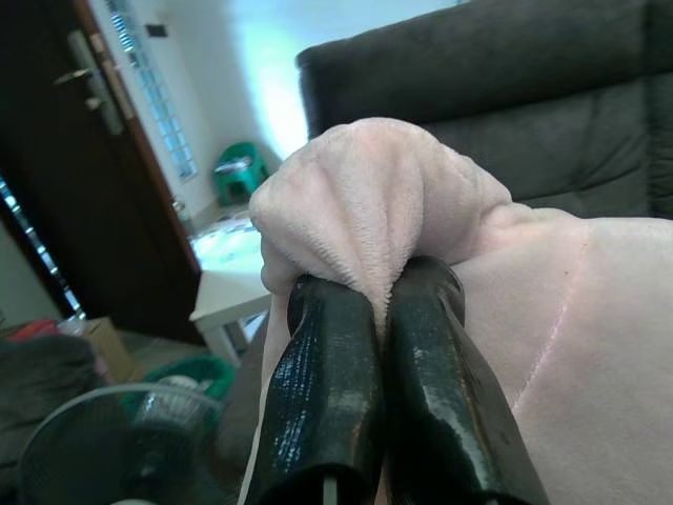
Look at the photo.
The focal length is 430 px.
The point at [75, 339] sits 834mm from the camera.
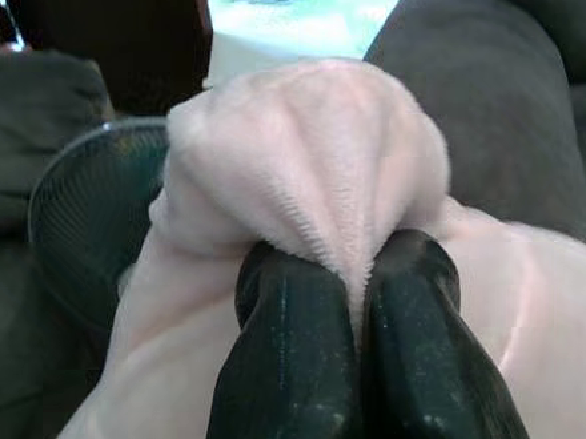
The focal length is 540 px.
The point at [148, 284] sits 133mm from the camera.
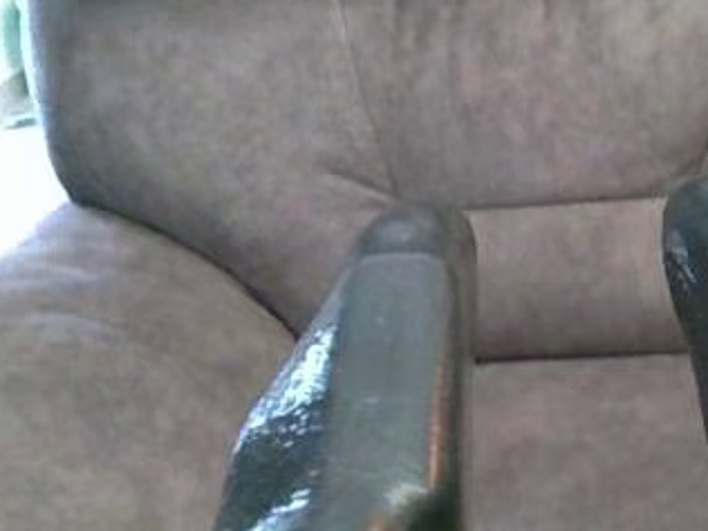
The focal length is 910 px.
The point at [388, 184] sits 690mm from the camera.
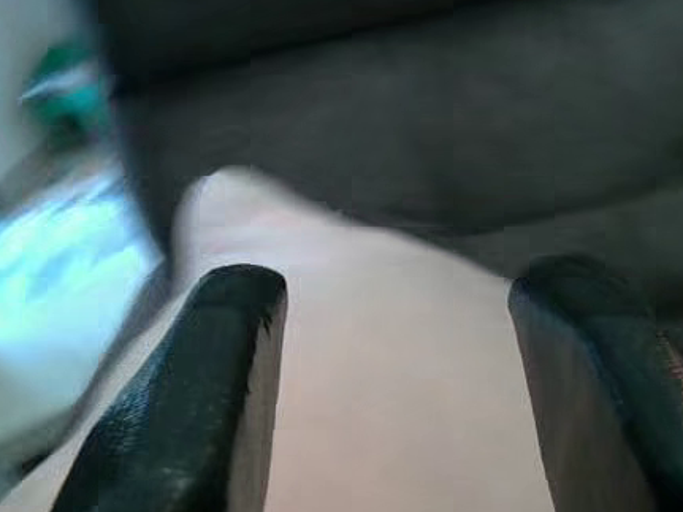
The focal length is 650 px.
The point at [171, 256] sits 653mm from the camera.
